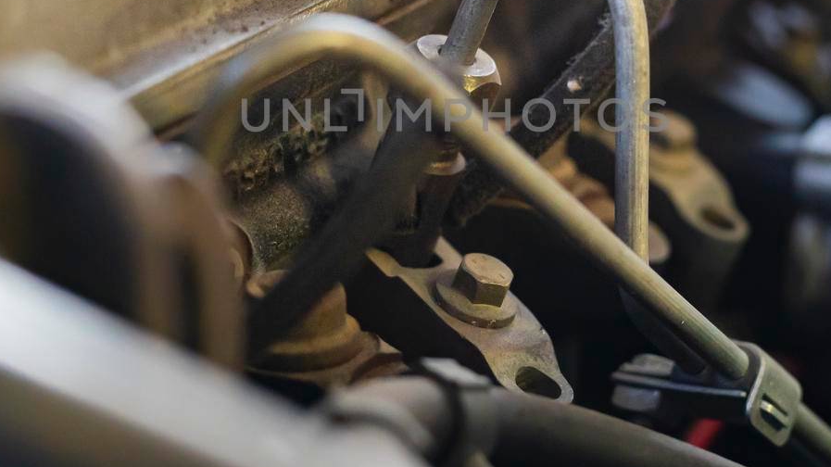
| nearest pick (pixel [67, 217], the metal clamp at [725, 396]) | Pixel [67, 217]. |
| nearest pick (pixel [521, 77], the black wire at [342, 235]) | The black wire at [342, 235]. |
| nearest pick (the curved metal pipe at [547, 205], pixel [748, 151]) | The curved metal pipe at [547, 205]. |
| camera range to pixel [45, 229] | 12.9 inches. |
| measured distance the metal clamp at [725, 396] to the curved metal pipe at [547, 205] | 3.1 inches. |
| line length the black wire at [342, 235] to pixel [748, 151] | 9.5 inches. |
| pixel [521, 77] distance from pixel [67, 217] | 7.0 inches. |
